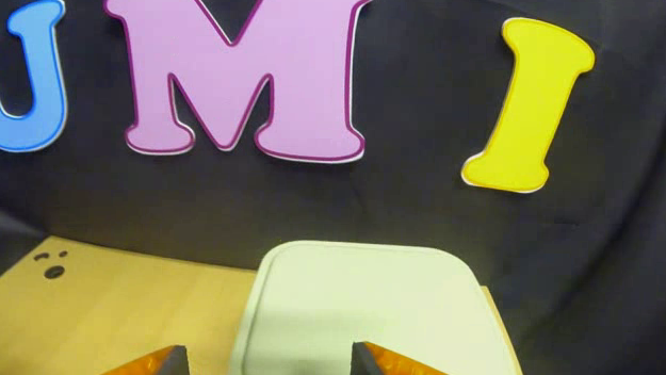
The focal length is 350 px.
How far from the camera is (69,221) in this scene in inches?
24.83

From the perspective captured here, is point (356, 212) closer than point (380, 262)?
No

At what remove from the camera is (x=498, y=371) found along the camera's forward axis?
0.202 metres

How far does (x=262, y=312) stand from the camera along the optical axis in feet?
0.820

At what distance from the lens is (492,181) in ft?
1.668

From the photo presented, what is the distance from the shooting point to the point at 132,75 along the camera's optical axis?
0.408 m

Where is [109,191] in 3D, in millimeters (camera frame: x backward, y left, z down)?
(-554, 417, 2)

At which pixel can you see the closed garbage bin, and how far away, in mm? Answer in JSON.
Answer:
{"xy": [370, 316], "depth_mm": 256}

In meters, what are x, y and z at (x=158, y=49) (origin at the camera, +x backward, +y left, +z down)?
(-0.391, 0.224, -0.220)

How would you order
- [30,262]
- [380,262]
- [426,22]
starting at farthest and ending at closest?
1. [30,262]
2. [426,22]
3. [380,262]

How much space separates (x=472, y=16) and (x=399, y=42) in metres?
0.113

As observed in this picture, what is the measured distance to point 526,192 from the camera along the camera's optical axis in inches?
20.32

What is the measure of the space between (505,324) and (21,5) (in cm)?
124.0

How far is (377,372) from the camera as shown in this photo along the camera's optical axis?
118mm

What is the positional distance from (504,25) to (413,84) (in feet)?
0.554

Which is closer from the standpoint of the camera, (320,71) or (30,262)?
(320,71)

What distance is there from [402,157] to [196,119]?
0.985 ft

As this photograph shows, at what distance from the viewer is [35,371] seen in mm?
337
